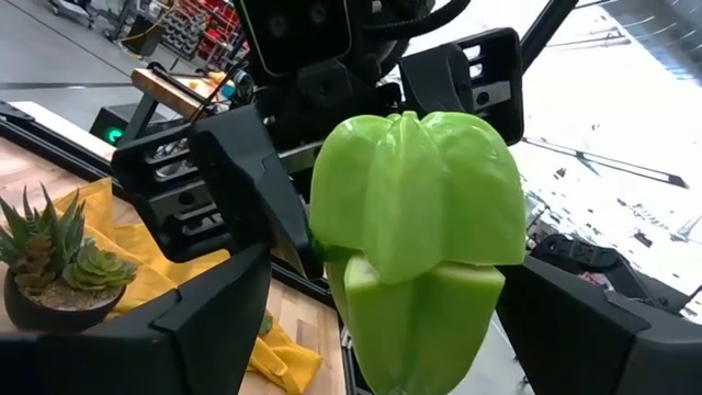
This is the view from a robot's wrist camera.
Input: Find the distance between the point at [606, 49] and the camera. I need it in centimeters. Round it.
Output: approx. 334 cm
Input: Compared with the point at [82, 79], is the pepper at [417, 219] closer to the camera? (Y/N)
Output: Y
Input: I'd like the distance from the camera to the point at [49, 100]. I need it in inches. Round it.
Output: approx. 104 in
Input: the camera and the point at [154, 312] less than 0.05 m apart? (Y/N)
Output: N
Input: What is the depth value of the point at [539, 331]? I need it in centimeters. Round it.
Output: approx. 8 cm
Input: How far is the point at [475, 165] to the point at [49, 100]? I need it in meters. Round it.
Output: approx. 3.52 m
